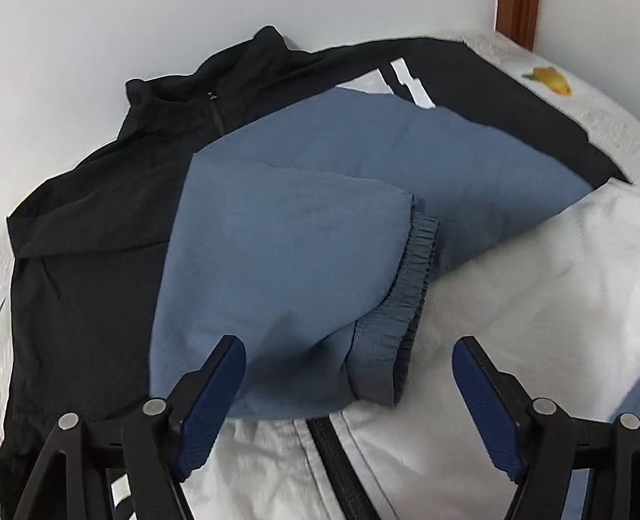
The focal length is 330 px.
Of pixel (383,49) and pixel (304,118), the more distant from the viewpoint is pixel (383,49).
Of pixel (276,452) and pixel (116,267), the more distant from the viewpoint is pixel (116,267).
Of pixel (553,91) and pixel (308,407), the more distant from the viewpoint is pixel (553,91).
